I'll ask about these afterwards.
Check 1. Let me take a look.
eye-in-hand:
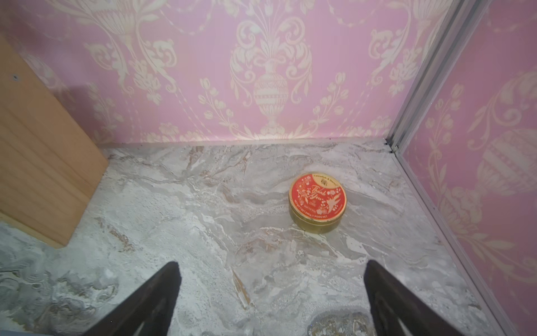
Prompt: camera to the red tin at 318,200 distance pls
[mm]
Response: 318 mm

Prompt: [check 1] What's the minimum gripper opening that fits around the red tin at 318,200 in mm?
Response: 96 mm

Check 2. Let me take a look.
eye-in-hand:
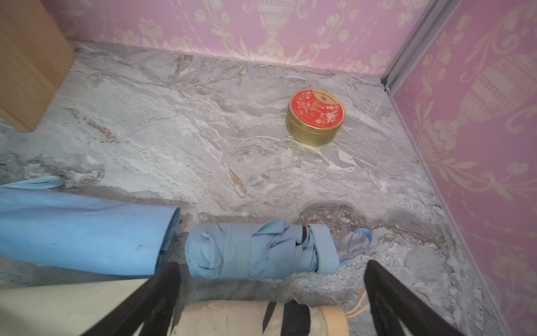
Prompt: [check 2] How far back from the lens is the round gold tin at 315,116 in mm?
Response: 311 mm

